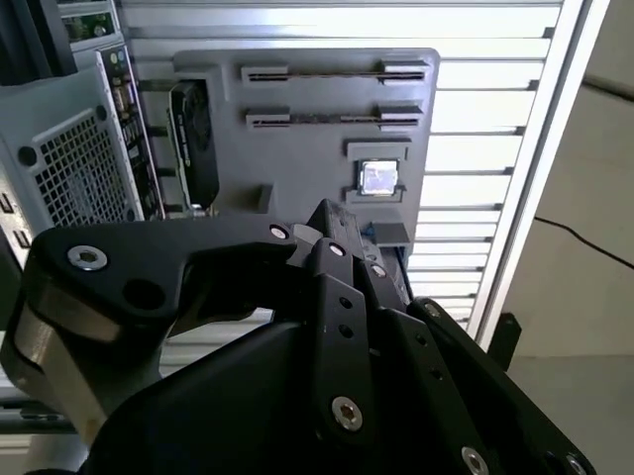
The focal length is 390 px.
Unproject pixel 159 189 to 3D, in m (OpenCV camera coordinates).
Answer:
(-0.151, -0.046, 0.379)

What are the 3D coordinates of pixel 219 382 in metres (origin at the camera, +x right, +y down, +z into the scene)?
(-0.016, 0.024, 0.065)

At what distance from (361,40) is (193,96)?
0.140 metres

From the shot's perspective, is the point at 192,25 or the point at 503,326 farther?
the point at 503,326

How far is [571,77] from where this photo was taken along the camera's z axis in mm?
329

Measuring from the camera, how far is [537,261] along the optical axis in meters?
1.453

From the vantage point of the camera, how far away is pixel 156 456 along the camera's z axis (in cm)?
5.1

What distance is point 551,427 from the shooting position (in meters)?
0.086

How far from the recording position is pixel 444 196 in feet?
1.276

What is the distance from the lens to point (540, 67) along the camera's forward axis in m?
0.326

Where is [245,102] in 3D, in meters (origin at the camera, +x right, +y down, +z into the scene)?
(-0.059, -0.113, 0.329)

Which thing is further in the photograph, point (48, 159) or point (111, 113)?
point (111, 113)

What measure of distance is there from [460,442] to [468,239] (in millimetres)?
381

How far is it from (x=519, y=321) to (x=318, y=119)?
159.8cm

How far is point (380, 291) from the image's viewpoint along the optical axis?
11.4cm

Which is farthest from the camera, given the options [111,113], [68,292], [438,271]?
[438,271]

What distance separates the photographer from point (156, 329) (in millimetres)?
66

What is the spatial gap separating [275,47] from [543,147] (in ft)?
0.849

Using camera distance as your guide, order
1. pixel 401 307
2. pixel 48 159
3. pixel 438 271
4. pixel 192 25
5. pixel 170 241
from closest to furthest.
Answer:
pixel 170 241 < pixel 401 307 < pixel 48 159 < pixel 192 25 < pixel 438 271

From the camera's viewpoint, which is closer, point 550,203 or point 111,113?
point 111,113

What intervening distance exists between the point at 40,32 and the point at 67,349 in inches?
7.41

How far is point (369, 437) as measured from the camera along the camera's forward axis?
6.1 centimetres

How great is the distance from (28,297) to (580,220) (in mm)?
1613
